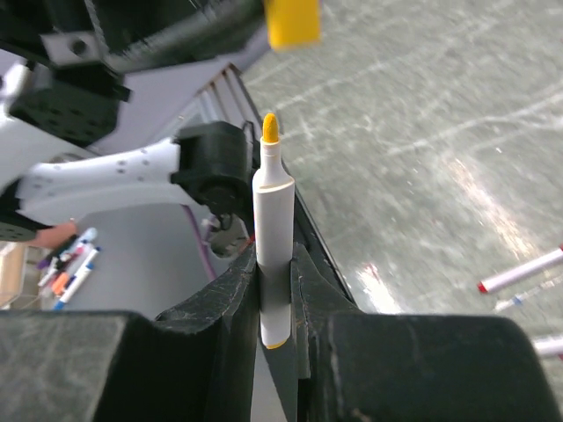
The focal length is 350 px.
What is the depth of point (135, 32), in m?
0.120
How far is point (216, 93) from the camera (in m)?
0.619
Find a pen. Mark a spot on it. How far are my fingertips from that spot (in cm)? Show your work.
Where the fingertips would meet: pixel (275, 252), depth ≈ 14.9 cm
Pen: pixel (274, 220), depth ≈ 10.7 cm
Forward = object depth - fingertip depth = 10.7 - 14.9 = -4.2 cm
Right of the fingertips ≈ 0.1 cm
Down from the fingertips ≈ -1.5 cm
Straight-line distance = √(forward² + right² + down²) = √((-4.2)² + 0.1² + (-1.5)²) = 4.5 cm
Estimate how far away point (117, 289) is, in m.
0.584
